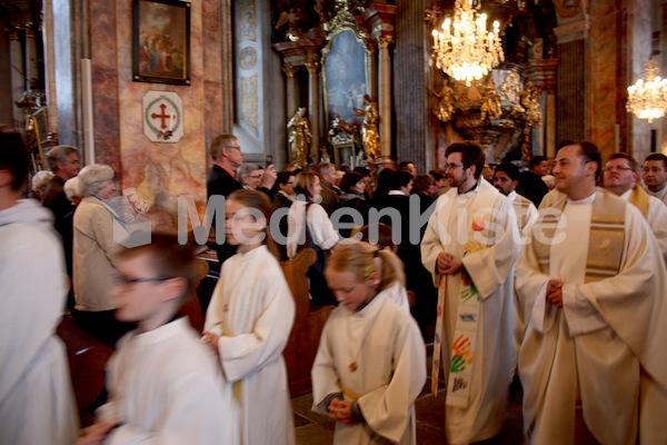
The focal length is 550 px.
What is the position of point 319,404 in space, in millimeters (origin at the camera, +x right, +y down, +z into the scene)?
(-63, 827, 2523)

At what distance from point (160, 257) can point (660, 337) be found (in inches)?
108

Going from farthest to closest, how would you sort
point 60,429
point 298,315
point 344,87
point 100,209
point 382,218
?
1. point 344,87
2. point 382,218
3. point 298,315
4. point 100,209
5. point 60,429

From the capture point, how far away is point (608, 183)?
15.1ft

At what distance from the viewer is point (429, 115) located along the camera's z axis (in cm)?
1293

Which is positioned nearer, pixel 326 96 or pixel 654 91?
pixel 654 91

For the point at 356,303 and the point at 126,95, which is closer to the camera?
the point at 356,303

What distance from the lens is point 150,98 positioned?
6.61 meters

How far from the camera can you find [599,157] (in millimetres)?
3271

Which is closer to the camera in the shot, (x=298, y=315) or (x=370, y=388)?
(x=370, y=388)

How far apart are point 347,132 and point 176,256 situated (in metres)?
13.6

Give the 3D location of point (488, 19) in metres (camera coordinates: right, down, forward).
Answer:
(4.04, -5.29, 14.47)

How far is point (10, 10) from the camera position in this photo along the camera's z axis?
1686 cm

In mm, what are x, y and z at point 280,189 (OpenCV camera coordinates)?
(-603, -375, 6340)

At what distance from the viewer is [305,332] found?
16.0ft

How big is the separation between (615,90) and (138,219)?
42.9ft

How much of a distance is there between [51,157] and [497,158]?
12938mm

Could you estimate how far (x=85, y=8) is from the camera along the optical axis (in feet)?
20.4

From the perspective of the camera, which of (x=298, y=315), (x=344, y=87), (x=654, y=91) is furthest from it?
(x=344, y=87)

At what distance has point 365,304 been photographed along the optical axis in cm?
248

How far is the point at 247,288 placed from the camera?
2576 mm

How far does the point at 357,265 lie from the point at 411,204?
12.5 feet

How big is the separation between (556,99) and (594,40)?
1.80 meters
